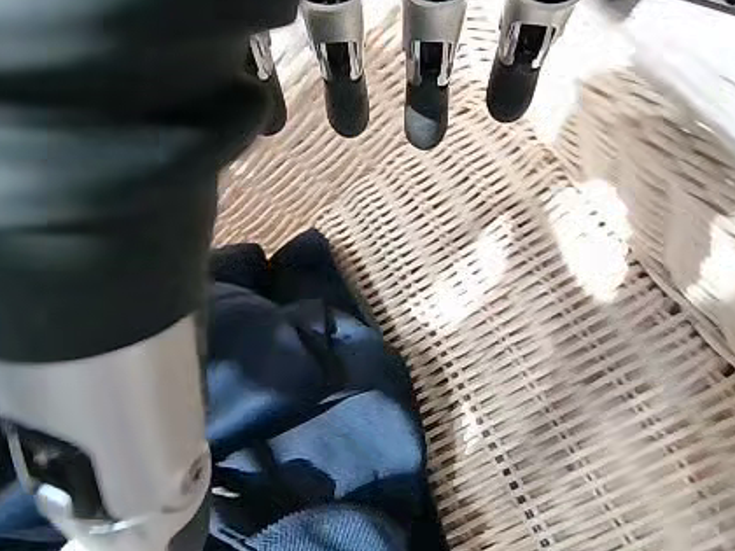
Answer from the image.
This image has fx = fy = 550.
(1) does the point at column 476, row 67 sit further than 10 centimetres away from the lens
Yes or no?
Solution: yes
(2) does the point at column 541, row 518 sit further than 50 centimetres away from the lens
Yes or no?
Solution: no
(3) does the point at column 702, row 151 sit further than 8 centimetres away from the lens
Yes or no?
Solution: yes
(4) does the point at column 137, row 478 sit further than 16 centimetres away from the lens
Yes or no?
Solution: no
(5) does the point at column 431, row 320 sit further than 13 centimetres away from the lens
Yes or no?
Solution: yes
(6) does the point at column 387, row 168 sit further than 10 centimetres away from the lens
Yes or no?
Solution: yes
